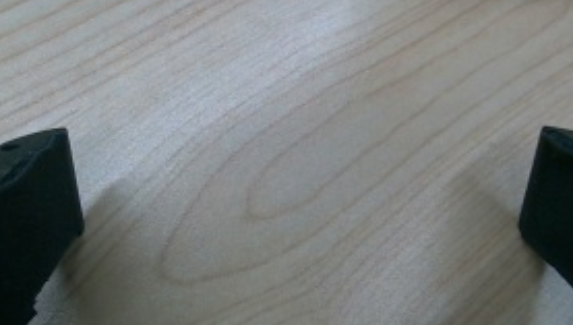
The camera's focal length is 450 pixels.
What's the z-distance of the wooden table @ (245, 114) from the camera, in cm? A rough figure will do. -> Approximately 11 centimeters.
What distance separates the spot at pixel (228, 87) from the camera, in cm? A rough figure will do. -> Approximately 11 centimeters.
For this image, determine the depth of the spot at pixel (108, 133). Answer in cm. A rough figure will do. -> Approximately 10 centimeters.
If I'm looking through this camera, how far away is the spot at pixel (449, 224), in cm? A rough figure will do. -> Approximately 10 centimeters.
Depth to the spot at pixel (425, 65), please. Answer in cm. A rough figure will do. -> Approximately 11 centimeters.
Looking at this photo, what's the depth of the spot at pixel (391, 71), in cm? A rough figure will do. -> Approximately 11 centimeters.
